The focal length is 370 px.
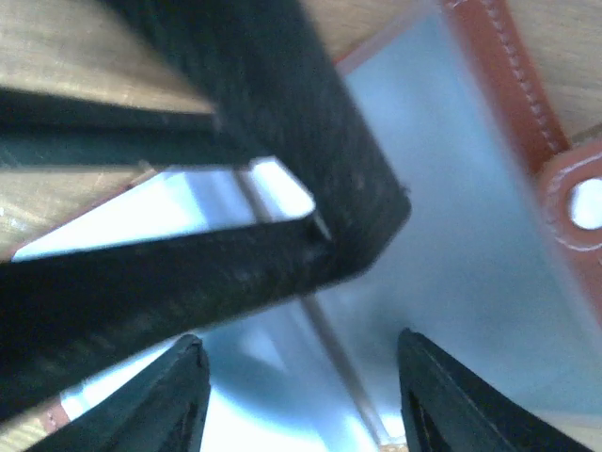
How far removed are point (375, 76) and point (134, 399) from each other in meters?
0.088

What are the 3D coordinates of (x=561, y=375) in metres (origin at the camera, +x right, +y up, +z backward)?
(0.070, -0.040, -0.098)

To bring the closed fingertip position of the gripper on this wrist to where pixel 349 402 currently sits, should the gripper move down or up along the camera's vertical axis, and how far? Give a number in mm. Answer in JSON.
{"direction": "down", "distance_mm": 18}

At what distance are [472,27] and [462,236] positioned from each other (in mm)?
52

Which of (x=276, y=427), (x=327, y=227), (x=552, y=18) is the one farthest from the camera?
(x=276, y=427)

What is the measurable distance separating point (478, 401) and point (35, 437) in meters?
0.138

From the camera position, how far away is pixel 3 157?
0.205 ft

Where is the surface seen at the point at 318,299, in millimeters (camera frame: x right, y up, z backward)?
(4, -20, -103)

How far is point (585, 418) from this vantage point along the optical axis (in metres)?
0.099

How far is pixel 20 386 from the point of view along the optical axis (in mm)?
30

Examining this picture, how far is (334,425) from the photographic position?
0.353 feet

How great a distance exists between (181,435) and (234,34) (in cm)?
8.3

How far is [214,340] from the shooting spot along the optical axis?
0.354ft

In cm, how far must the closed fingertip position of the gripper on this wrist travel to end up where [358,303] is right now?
2.0

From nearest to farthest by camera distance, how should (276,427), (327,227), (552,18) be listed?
1. (327,227)
2. (552,18)
3. (276,427)

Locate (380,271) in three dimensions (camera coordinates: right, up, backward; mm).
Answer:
(21, -12, -100)

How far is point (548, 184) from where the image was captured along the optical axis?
0.286 feet

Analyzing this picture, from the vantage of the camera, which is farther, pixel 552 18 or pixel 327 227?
pixel 552 18

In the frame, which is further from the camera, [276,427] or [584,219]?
[276,427]

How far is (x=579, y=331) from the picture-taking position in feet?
0.315

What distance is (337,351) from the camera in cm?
10.5

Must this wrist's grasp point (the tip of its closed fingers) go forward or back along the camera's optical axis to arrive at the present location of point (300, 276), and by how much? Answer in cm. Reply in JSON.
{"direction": "back", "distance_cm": 4.7}

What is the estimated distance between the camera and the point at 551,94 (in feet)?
0.292

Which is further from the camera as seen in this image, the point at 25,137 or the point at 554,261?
the point at 554,261

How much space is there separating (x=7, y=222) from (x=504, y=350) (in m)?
0.150

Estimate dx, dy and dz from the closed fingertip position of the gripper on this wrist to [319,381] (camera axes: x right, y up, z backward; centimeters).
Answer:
(0.4, -1.2, -1.1)

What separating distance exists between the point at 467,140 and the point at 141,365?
108 mm
